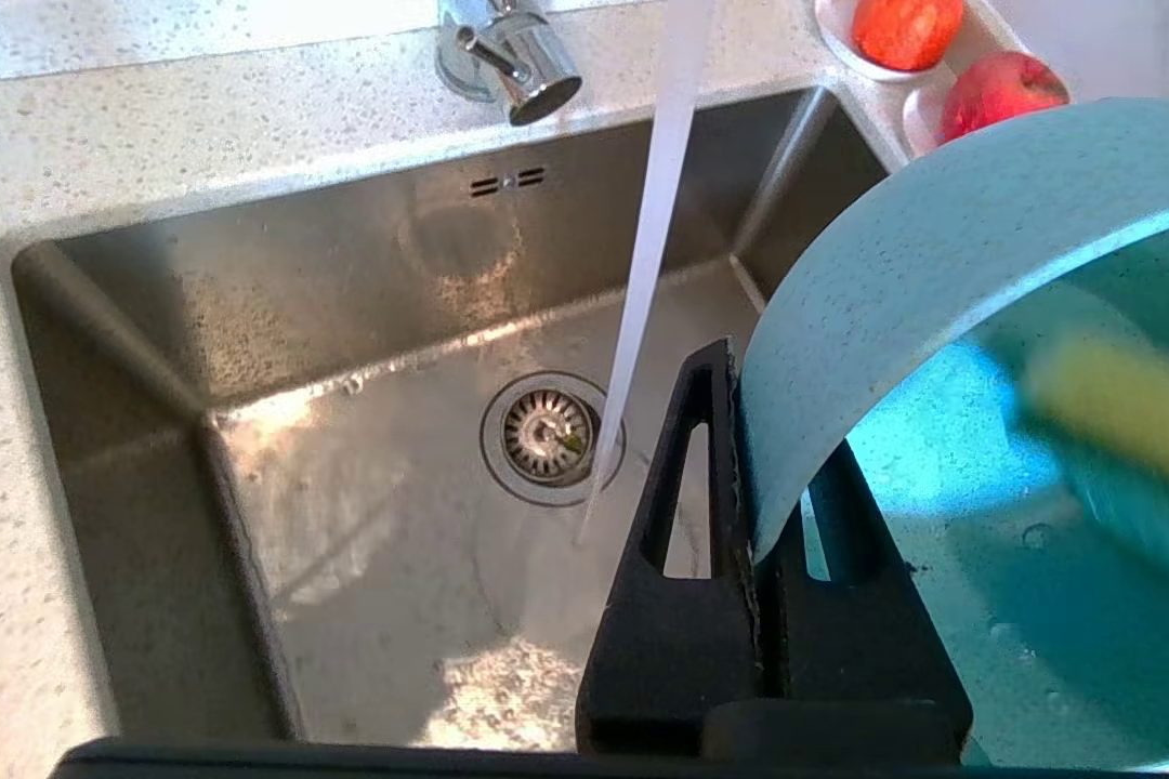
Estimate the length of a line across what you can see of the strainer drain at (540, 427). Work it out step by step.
Actual span ~ 10.5 cm
Opposite edges: (527, 499), (551, 372)
Apparent span = sqrt((551 - 527)**2 + (499 - 372)**2) = 129 px
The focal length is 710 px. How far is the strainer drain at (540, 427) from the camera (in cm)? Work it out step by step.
Distance from the camera = focal length * actual span / apparent span = 710 * 10.5 / 129 = 57.8 cm
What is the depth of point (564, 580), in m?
0.516
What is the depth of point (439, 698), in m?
0.462
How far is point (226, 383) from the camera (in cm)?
47.1
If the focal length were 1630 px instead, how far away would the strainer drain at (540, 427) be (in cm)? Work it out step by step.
Distance from the camera = focal length * actual span / apparent span = 1630 * 10.5 / 129 = 132.7 cm
